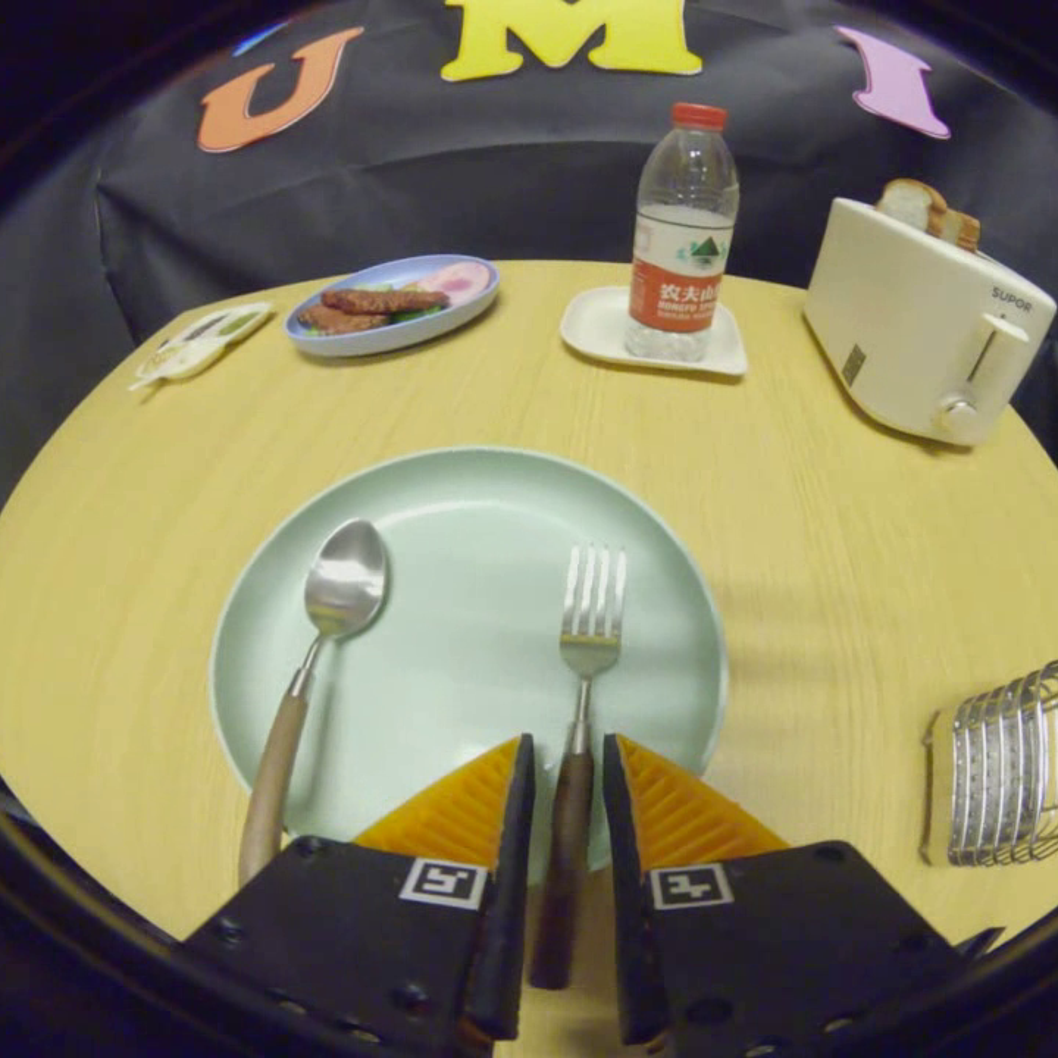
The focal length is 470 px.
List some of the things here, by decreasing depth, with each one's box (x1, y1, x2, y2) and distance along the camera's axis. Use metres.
1. blue oval plate: [287, 254, 500, 357]; 0.403 m
2. brown sausage: [322, 289, 448, 314]; 0.328 m
3. white toaster: [804, 198, 1057, 447]; 0.204 m
4. plastic water bottle: [625, 103, 739, 363]; 0.198 m
5. silver spoon: [240, 520, 388, 883]; 0.189 m
6. silver fork: [529, 544, 627, 989]; 0.183 m
7. light green plate: [210, 448, 727, 883]; 0.178 m

